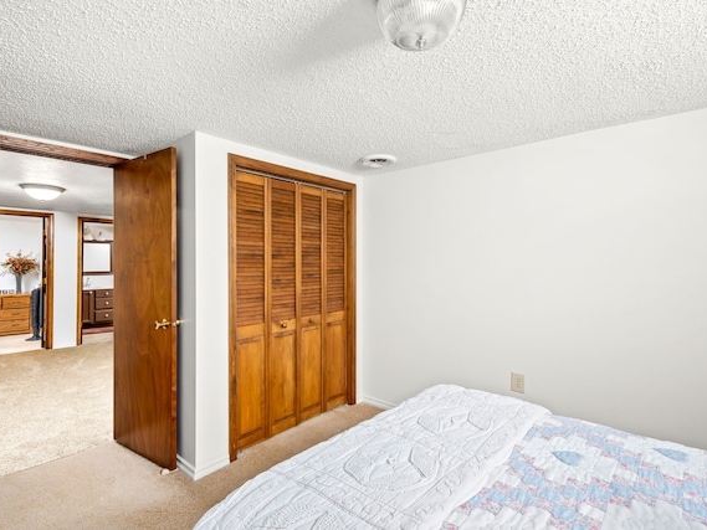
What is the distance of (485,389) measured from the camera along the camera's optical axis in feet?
9.58

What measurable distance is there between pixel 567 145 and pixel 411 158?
107 cm

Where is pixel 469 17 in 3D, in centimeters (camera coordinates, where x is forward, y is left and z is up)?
(130, -39, 84)

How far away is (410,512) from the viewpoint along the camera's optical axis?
1.19m

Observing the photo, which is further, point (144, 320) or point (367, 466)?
point (144, 320)

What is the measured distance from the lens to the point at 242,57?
1.53m

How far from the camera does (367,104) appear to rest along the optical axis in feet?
6.60

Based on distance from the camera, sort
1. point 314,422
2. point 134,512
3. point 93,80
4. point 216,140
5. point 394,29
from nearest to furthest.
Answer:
point 394,29, point 93,80, point 134,512, point 216,140, point 314,422

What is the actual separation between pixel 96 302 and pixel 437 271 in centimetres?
767

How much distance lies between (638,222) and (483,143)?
3.46 feet

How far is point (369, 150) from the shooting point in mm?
2822

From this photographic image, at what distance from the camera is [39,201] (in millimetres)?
5102

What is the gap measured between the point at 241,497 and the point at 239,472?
137 centimetres

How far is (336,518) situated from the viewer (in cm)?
116

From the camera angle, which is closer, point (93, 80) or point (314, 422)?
point (93, 80)

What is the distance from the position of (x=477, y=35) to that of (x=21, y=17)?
157cm

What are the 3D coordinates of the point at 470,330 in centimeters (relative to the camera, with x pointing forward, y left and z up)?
(301, -92, -52)

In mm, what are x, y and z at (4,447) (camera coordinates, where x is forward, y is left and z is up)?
(2764, 2588, -1353)

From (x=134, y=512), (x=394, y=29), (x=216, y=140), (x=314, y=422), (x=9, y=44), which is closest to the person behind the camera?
(x=394, y=29)

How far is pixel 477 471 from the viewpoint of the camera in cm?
141

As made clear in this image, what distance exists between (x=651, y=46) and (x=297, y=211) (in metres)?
2.33

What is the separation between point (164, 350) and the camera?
2439mm
